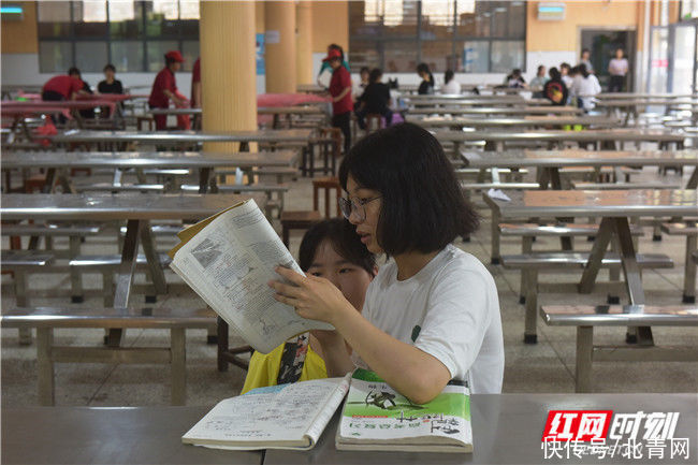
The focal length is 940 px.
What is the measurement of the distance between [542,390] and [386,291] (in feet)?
6.54

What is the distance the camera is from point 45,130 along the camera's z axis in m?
10.0

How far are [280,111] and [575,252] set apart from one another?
5175mm

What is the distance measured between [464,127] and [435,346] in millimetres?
7150

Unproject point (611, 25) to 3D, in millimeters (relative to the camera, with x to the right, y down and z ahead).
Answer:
(6153, -4857, 21969)

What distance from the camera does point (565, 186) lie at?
22.2ft

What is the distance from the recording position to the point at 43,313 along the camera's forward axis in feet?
10.3

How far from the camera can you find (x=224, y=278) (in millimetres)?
1401

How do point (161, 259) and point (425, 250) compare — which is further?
point (161, 259)

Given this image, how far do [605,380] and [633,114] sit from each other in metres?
13.0

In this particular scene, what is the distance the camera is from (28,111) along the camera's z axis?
955 cm

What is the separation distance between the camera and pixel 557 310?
10.1ft

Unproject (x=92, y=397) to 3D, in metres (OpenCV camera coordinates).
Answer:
(-0.95, 0.61, 3.48)

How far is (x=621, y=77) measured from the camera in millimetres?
19969

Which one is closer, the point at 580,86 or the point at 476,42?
the point at 580,86

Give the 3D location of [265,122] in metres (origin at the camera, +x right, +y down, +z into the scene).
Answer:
(-1.10, -1.44, 12.35)

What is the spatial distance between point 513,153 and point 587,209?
187 centimetres

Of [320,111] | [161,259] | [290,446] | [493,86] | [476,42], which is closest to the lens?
[290,446]

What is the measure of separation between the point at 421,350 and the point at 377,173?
33cm

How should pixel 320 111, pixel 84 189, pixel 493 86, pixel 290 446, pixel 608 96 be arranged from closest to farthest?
pixel 290 446, pixel 84 189, pixel 320 111, pixel 608 96, pixel 493 86

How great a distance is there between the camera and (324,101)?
504 inches

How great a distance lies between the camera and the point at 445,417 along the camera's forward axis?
1.28 meters

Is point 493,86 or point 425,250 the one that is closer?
point 425,250
